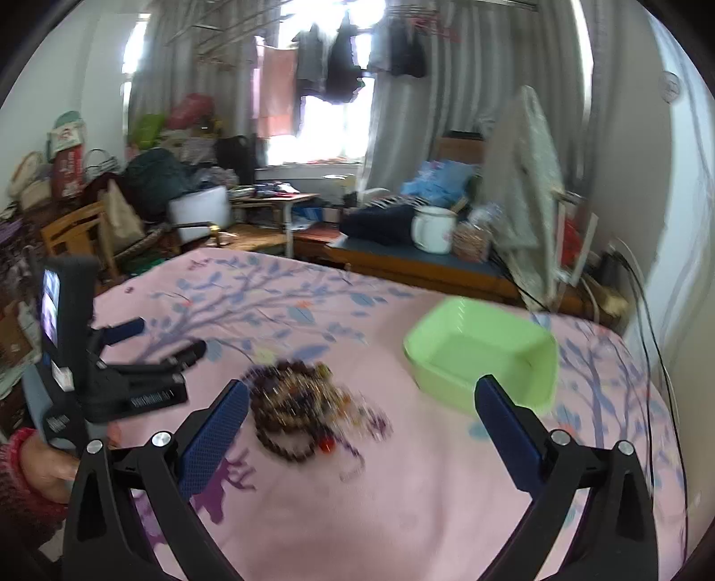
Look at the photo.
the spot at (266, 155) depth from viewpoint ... 1.88 metres.
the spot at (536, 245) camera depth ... 0.41 metres.
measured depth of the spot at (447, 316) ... 0.37 metres.
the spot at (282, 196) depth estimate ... 1.70 metres.
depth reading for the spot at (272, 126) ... 1.49 metres.
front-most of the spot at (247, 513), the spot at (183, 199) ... The spot at (247, 513).
